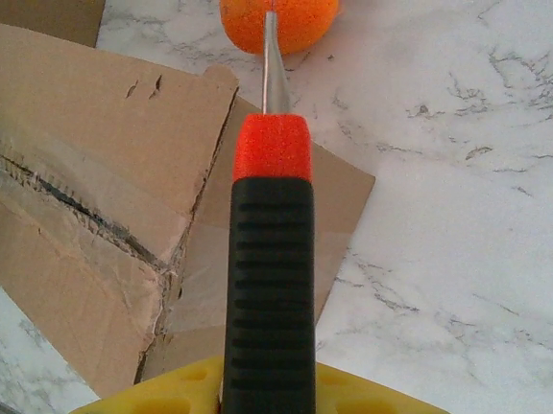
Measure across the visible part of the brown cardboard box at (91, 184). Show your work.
Physical span ≈ 13.3 cm
Edges: (67, 358), (110, 53)
Span in the image = √((110 − 67)² + (358 − 53)²) = 308 px
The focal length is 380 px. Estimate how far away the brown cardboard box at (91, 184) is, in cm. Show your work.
Distance = focal length × physical span ÷ span in the image = 380 × 13.3 ÷ 308 = 16.4 cm
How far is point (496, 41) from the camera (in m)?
0.230
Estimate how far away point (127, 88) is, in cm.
15.2
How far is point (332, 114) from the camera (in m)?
0.284
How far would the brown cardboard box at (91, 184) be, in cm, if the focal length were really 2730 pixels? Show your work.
Distance = focal length × physical span ÷ span in the image = 2730 × 13.3 ÷ 308 = 117.9 cm
